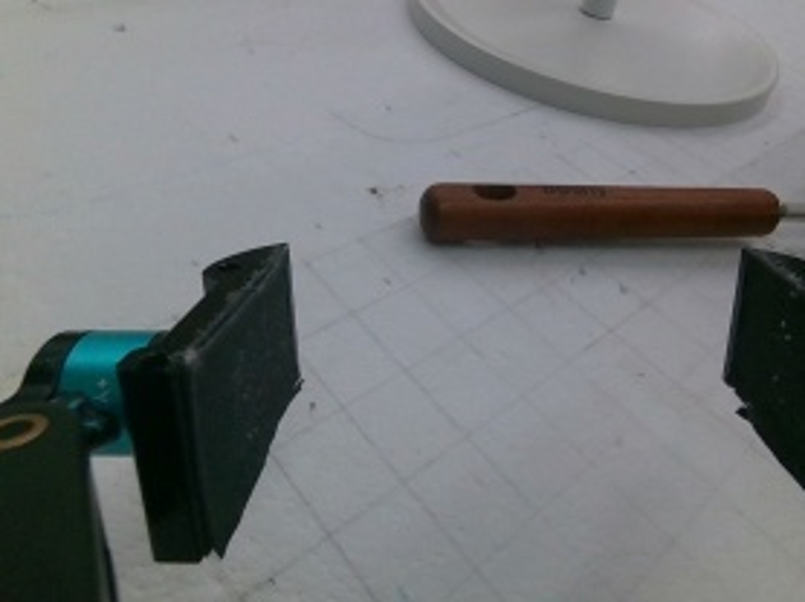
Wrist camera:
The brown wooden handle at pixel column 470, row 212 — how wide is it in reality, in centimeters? 1.7 cm.
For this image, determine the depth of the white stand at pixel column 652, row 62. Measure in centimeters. 31.9 cm.
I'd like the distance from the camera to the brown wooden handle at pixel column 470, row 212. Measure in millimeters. 197 mm.
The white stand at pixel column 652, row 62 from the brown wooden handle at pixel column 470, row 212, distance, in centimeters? 17.7 cm.
